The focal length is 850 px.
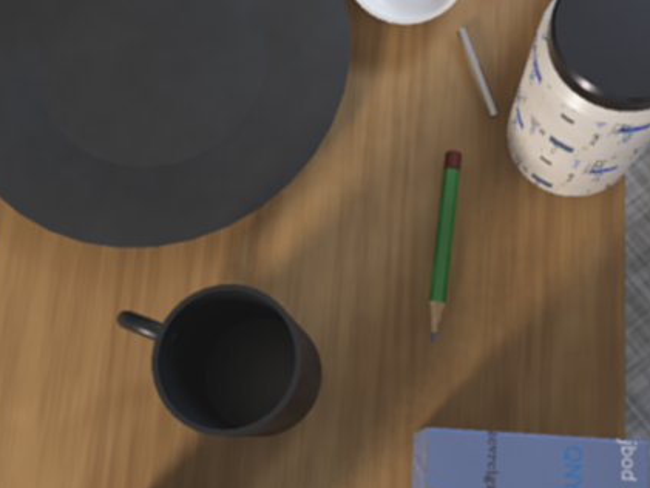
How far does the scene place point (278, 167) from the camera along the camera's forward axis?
528mm

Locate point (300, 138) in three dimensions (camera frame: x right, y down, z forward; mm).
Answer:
(-15, -66, 532)

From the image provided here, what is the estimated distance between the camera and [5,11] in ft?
1.879

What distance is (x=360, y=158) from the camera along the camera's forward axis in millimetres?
540

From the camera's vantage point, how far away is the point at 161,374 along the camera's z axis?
419 mm

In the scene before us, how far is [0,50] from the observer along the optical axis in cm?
56.7

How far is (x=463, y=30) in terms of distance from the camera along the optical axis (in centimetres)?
54.7

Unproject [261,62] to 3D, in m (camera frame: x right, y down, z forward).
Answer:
(-0.041, -0.118, 0.556)

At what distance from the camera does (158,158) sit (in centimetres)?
54.8

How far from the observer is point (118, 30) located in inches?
22.47
